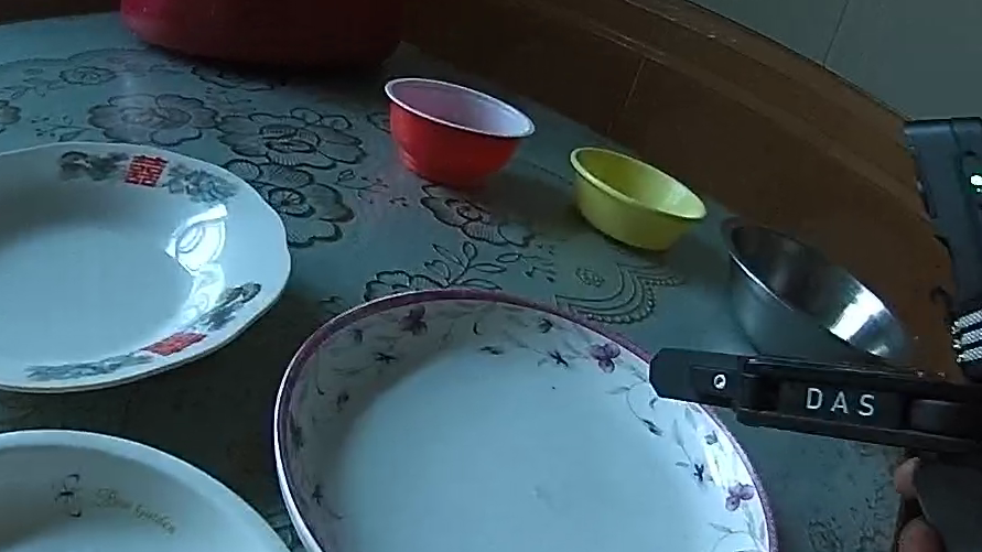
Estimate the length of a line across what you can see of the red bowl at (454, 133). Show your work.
Physical size ≈ 9.4 cm
Edge pixels: (389, 120), (515, 148)
Size in pixels = √((515 − 389)² + (148 − 120)²) = 129 px
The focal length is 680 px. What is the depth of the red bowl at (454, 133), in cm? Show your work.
Depth = focal length × physical size ÷ size in pixels = 680 × 9.4 ÷ 129 = 49.6 cm
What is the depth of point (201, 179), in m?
0.34
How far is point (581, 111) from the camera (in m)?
1.41
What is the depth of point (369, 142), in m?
0.54
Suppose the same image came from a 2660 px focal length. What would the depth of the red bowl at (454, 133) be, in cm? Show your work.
Depth = focal length × physical size ÷ size in pixels = 2660 × 9.4 ÷ 129 = 193.8 cm
